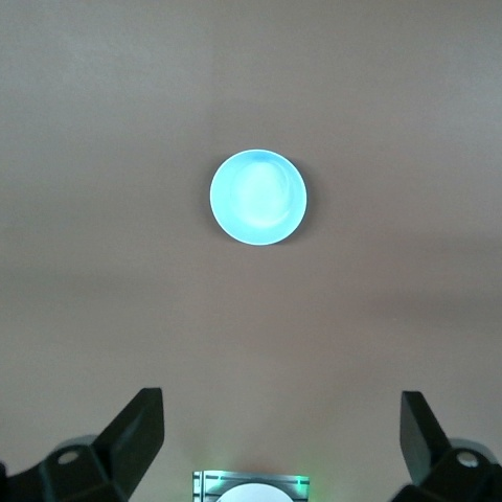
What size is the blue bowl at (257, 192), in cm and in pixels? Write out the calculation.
True size ≈ 12.0 cm
Edges: (258, 150), (258, 245)
Size in the image = 245 − 150 = 95 px
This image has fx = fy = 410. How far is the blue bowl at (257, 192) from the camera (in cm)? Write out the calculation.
Depth = focal length × true size ÷ size in the image = 410 × 12.0 ÷ 95 = 51.8 cm
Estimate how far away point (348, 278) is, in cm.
58.0
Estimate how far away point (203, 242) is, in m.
0.561
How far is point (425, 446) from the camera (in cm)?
11.5
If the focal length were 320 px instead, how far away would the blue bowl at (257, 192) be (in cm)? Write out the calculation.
Depth = focal length × true size ÷ size in the image = 320 × 12.0 ÷ 95 = 40.4 cm
